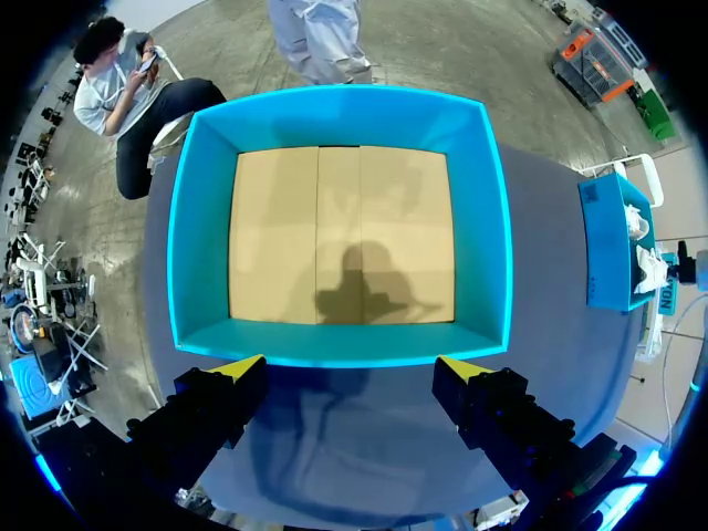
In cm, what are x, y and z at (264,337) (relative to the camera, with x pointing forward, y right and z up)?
(26.1, -10.5, -8.1)

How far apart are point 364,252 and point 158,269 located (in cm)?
39.5

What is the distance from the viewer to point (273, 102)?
22.0cm

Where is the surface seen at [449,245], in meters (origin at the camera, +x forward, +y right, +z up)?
(0.340, 0.151, 0.040)

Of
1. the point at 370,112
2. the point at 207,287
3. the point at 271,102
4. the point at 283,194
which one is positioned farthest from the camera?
the point at 283,194

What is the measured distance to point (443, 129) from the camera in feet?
0.887

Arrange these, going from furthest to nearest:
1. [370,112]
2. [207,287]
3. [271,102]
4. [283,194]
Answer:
[283,194] > [207,287] > [370,112] > [271,102]

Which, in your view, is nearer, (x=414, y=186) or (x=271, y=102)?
(x=271, y=102)

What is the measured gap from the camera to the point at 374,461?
13.49 inches

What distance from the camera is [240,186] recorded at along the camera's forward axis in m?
0.337

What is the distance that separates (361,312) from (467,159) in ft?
0.879

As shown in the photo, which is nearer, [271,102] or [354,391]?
[271,102]

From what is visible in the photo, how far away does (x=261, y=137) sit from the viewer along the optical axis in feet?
0.979

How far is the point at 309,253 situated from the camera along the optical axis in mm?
338

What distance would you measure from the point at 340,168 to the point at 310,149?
61 millimetres

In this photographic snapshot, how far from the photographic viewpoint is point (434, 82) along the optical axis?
3.674ft

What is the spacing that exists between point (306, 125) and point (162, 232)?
34.0 centimetres

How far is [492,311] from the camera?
22.9 centimetres

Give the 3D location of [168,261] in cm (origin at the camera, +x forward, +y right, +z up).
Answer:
(20.2, -20.5, 1.1)

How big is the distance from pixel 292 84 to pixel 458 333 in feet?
5.334

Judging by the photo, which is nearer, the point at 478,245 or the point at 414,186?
the point at 478,245

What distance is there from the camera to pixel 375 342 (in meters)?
0.256

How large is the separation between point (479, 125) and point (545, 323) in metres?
0.393
